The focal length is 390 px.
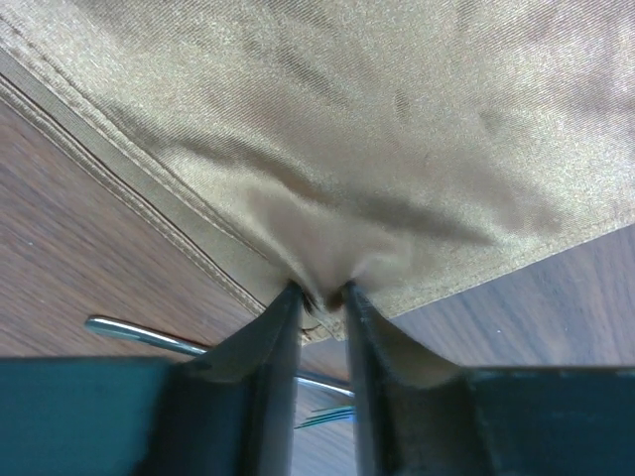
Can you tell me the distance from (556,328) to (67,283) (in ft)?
0.673

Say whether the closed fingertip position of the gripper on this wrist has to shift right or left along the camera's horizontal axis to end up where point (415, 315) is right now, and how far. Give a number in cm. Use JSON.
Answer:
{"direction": "right", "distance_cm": 3.9}

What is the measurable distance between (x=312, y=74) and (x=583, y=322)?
152mm

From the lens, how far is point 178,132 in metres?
0.113

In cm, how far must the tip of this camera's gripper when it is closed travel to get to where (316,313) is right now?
1.7

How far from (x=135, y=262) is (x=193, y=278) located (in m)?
0.022

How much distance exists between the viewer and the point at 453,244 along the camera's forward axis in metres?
0.137

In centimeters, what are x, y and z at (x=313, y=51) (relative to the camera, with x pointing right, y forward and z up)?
(-0.3, 9.9, 4.9)

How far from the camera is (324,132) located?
4.44 inches

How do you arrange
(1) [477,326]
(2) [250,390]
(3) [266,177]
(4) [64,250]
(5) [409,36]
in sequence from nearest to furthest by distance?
(2) [250,390], (5) [409,36], (3) [266,177], (4) [64,250], (1) [477,326]

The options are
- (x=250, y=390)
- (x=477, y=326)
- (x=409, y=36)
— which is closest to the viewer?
(x=250, y=390)

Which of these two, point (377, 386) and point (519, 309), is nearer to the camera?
point (377, 386)

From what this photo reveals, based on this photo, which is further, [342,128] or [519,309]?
[519,309]

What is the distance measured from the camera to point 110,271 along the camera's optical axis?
150mm

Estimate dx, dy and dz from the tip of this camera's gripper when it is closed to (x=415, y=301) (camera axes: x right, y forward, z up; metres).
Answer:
(0.038, 0.009, -0.005)

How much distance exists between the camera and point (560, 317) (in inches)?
6.45

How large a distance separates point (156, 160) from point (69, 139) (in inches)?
0.99

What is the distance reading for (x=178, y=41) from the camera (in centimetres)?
9.8

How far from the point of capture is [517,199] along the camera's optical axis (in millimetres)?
125

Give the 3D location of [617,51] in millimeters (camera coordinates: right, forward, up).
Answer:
(74, 98, 49)

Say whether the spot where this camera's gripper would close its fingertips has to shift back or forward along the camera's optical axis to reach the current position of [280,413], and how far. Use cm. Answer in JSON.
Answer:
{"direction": "back", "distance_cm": 5.2}

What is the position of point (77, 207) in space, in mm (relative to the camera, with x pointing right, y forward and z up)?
(-84, 131, 12)

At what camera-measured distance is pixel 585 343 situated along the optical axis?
17.5cm

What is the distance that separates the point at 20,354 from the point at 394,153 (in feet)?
0.659

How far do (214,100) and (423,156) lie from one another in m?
0.062

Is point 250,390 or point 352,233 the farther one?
point 352,233

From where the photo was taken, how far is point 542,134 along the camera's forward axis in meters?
0.112
